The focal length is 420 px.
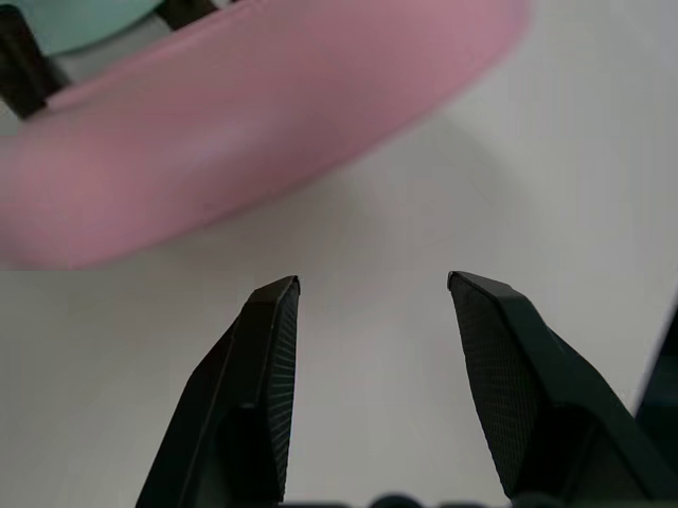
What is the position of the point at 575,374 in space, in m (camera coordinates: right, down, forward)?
(0.036, 0.018, 0.063)

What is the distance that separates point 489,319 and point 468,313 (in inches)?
0.52

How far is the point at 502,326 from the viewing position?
0.072 meters

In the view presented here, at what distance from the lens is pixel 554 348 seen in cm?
6.6

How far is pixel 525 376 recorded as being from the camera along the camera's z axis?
6.4 cm

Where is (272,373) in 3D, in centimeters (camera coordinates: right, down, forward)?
(-1.0, 1.8, 6.6)

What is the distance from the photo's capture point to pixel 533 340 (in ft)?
0.221

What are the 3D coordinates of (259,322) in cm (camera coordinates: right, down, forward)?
(-1.3, 1.2, 7.4)

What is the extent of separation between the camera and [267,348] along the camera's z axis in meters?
0.068

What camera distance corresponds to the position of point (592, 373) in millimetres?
63

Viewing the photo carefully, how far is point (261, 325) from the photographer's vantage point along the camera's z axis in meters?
0.073

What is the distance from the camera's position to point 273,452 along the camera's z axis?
0.065 meters

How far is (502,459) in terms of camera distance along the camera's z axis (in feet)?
0.238

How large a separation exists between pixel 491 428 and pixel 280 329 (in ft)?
0.140
